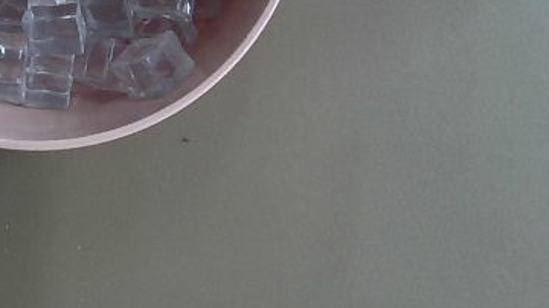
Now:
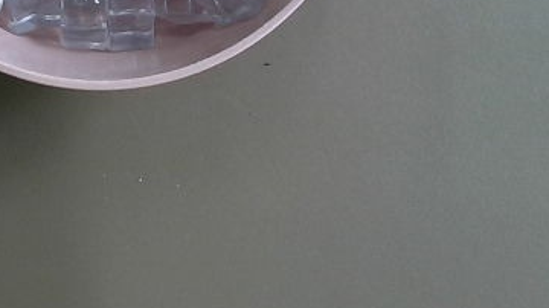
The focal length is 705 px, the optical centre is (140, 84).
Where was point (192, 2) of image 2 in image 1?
[109, 72]
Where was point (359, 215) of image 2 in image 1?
[254, 303]
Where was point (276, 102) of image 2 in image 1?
[189, 179]
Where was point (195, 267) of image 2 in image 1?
out of view
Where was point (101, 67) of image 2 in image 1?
[7, 123]
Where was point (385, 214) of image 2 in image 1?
[280, 306]
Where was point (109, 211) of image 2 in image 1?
[6, 264]
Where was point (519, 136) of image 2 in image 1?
[420, 247]
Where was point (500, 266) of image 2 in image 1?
out of view
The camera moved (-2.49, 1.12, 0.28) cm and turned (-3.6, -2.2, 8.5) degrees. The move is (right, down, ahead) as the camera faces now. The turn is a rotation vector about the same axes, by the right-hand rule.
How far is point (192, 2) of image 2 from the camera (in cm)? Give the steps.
Match in image 1: (109, 72)
Lens distortion: small
Without the rotation = (109, 72) rotated by (3.6, 2.2, -8.5) degrees = (131, 31)
Shift in x = 131 − 192 = -61 px
Pixels from centre = 131 − 140 = -9 px
Depth = (focal length × move right − pixels from centre × move ahead) ÷ shift = (705 × (-2.49) − (-9) × 0.28) ÷ (-61) = (-1755.45 − (-2.52)) ÷ (-61) = -1752.93 ÷ (-61) = 28.7 cm
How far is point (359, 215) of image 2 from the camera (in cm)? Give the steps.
Match in image 1: (254, 303)
Lens distortion: small
Without the rotation = (254, 303) rotated by (3.6, 2.2, -8.5) degrees = (307, 236)
Shift in x = 307 − 359 = -52 px
Pixels from centre = 307 − 140 = 167 px
Depth = (focal length × move right − pixels from centre × move ahead) ÷ shift = (705 × (-2.49) − 167 × 0.28) ÷ (-52) = (-1755.45 − 46.76) ÷ (-52) = -1802.21 ÷ (-52) = 34.7 cm
